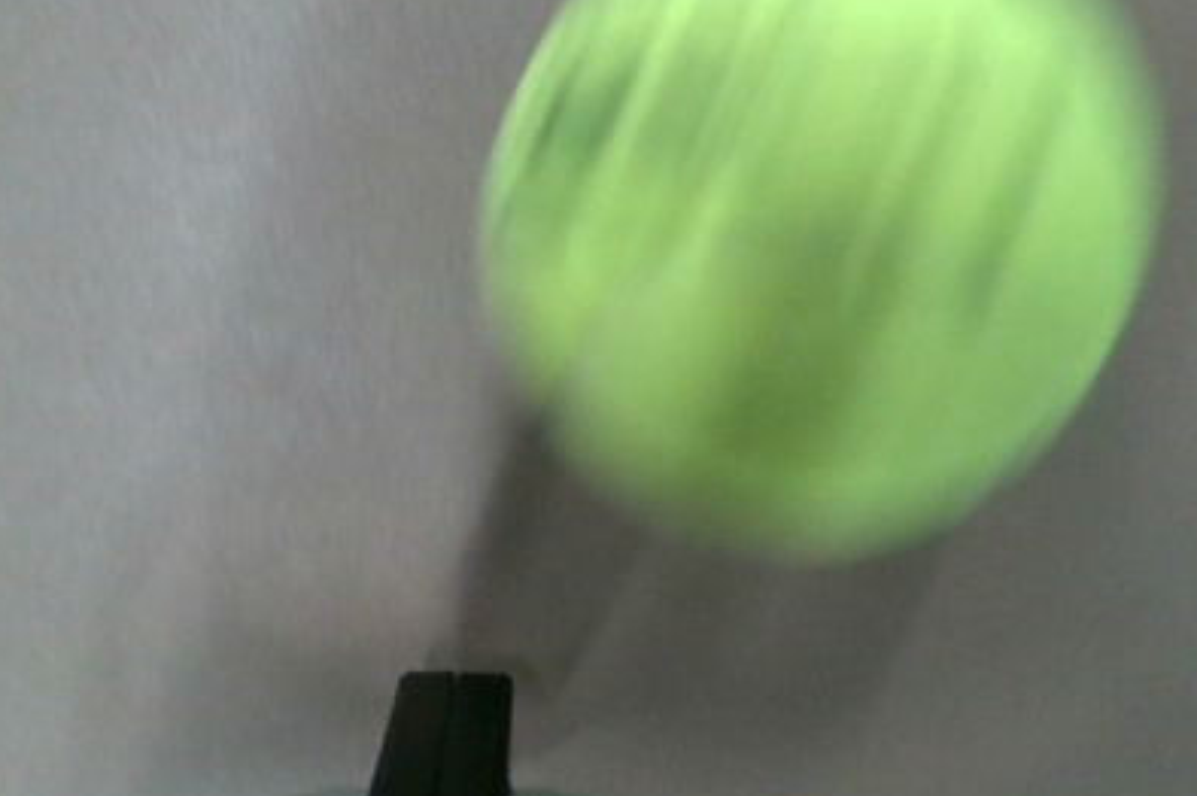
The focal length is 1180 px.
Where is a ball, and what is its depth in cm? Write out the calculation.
Location: (818, 202)
Edges: (528, 70), (1109, 347)
Size in pixels = √((1109 - 528)² + (347 - 70)²) = 644 px
Actual size ≈ 8.4 cm
Distance from the camera = focal length · actual size / size in pixels = 1180 · 8.4 / 644 = 15.4 cm
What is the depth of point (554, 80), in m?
0.149
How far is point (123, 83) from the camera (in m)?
0.150
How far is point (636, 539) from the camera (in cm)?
15.6
